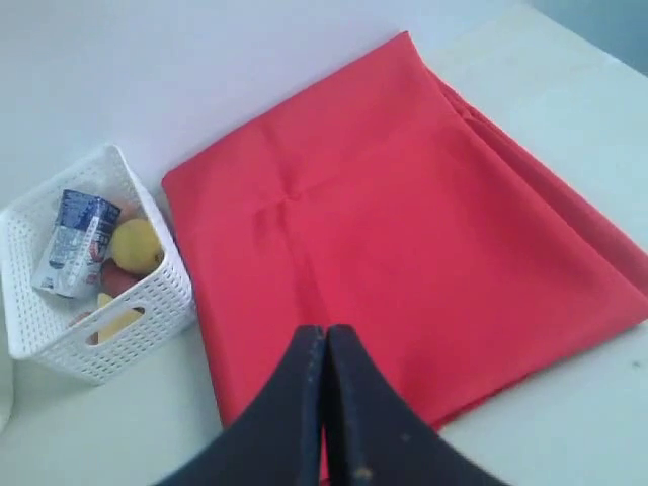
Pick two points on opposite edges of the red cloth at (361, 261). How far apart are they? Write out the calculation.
Real size ≈ 33.5 cm
Endpoints: (204, 343), (544, 166)
Size in the image = √((544 − 204)² + (343 − 166)²) = 383 px
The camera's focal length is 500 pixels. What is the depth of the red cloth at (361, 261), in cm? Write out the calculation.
Distance from the camera = focal length × real size / size in the image = 500 × 33.5 / 383 = 43.7 cm
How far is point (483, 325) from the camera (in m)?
0.380
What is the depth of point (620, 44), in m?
0.712
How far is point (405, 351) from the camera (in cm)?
38.9
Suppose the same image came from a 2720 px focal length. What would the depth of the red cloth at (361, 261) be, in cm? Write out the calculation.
Distance from the camera = focal length × real size / size in the image = 2720 × 33.5 / 383 = 237.9 cm
